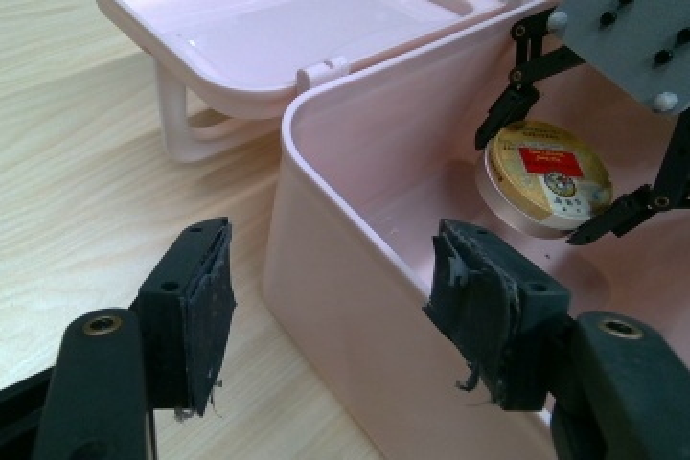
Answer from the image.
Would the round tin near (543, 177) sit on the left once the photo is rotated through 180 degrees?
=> Yes.
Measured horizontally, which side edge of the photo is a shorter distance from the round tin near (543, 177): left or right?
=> Right.
